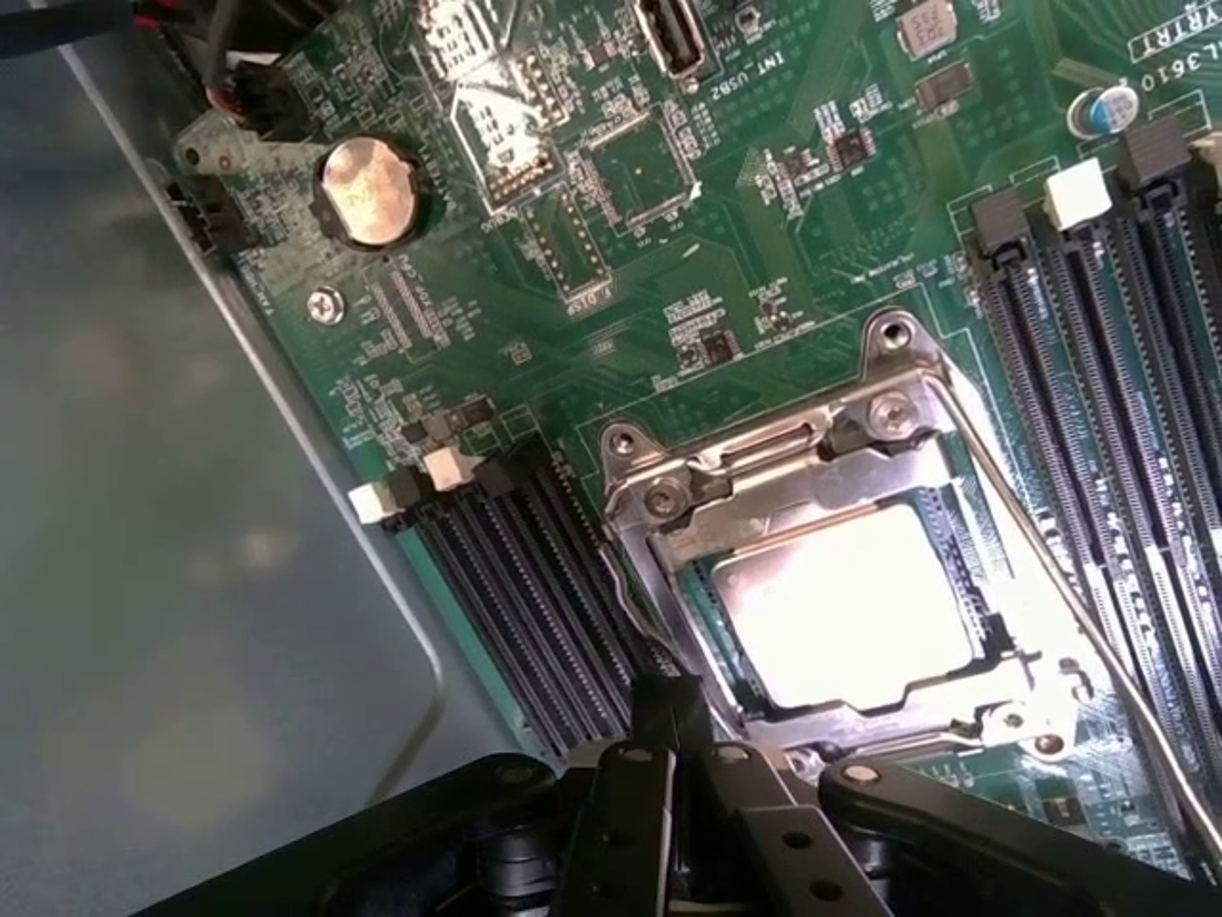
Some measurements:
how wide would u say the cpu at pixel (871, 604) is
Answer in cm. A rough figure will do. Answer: 4 cm
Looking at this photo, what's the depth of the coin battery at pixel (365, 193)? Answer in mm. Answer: 145 mm
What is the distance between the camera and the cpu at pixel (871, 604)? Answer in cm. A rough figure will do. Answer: 15 cm
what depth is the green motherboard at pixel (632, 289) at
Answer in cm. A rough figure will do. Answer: 14 cm
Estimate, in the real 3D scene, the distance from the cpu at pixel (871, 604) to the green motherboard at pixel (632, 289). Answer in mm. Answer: 77 mm
